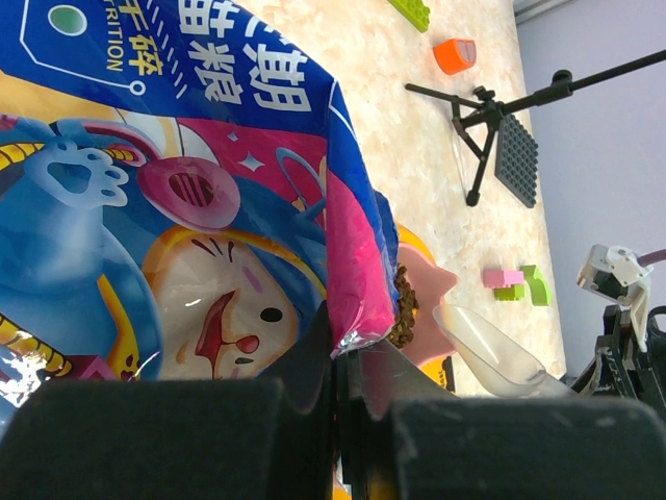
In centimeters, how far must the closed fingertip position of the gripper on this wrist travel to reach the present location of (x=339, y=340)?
4.5

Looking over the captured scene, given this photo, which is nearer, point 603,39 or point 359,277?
point 359,277

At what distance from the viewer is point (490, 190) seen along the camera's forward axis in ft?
2.254

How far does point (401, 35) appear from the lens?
56.0 cm

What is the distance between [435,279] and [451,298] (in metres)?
0.120

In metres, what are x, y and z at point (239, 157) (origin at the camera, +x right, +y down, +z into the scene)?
(-0.036, -0.035, 0.174)

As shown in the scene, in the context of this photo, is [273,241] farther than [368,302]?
Yes

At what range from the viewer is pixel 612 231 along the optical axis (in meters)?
0.803

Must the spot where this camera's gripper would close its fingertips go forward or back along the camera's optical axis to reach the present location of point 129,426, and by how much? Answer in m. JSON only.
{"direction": "back", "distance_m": 0.116}

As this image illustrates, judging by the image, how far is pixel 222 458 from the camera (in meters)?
0.031

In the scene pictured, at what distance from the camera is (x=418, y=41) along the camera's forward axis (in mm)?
587

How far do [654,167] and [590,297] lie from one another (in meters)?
0.257

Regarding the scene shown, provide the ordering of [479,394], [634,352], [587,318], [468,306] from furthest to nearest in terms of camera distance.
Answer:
[587,318]
[468,306]
[634,352]
[479,394]

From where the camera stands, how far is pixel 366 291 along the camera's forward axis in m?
0.105

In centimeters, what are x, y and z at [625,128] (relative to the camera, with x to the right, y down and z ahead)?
(51.3, -21.2, 76.7)

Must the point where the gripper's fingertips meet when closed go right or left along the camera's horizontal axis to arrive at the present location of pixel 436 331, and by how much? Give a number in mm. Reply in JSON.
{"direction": "right", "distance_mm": 105}

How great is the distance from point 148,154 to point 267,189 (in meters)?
0.050

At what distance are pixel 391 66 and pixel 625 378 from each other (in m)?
0.410

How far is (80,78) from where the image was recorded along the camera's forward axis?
17.6 cm

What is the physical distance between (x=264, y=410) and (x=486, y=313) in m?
0.653

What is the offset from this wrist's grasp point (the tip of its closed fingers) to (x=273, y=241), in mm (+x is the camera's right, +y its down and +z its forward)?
(-27, -23, 25)

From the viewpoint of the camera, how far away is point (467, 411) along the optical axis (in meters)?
0.033

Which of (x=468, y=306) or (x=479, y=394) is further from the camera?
(x=468, y=306)

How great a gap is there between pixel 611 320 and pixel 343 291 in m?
0.352

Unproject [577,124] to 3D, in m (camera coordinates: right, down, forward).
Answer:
(0.456, -0.234, 0.823)

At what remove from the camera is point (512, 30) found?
80.8 centimetres

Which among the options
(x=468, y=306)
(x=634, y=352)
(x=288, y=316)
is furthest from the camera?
(x=468, y=306)
